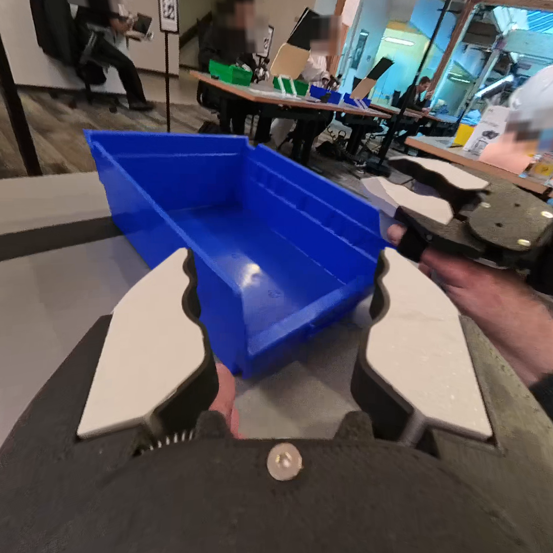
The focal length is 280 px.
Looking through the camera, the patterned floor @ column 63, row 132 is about 249 cm away.
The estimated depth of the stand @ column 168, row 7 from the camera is 226 cm.
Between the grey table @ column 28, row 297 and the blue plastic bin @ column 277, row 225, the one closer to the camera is the grey table.
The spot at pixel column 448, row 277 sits 23 cm from the camera.
